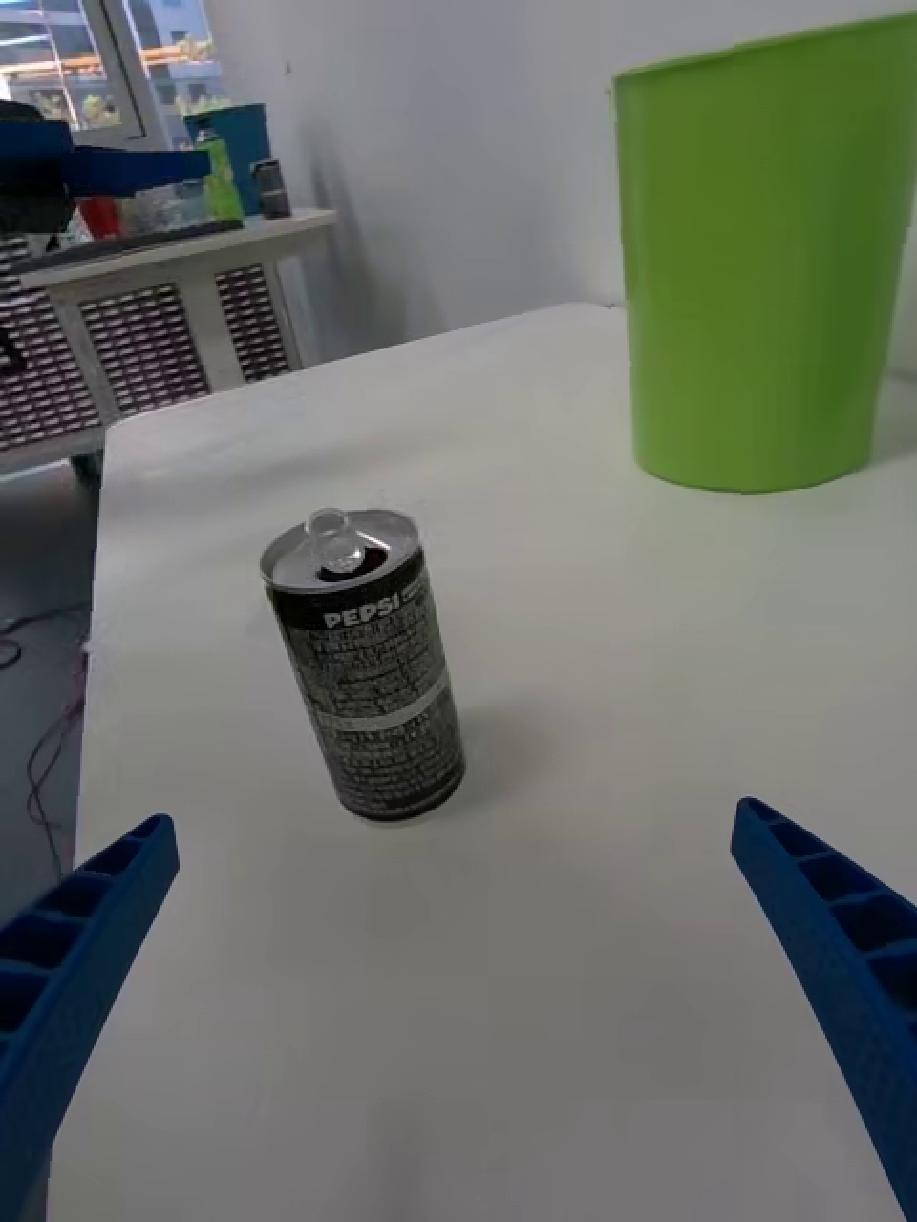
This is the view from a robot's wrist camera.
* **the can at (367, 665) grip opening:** 50mm
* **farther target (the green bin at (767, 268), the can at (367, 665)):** The green bin
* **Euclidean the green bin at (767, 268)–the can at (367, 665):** 306mm
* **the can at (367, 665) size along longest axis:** 112mm
